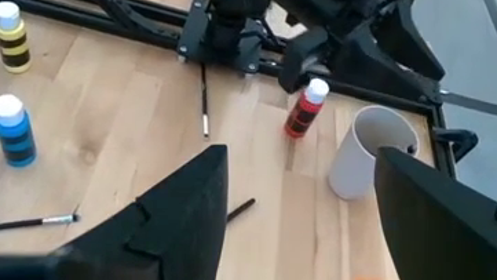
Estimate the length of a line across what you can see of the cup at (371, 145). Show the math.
Real span ≈ 12.6 cm
Edge pixels: (330, 179), (403, 119)
Span in the image = √((403 - 330)² + (179 - 119)²) = 94 px
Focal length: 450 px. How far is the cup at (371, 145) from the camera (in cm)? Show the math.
Depth = focal length × real span / span in the image = 450 × 12.6 / 94 = 60.3 cm
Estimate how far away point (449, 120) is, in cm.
200.9
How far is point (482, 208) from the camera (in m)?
0.072
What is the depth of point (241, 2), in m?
0.607
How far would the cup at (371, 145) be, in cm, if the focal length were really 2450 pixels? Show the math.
Depth = focal length × real span / span in the image = 2450 × 12.6 / 94 = 328.4 cm
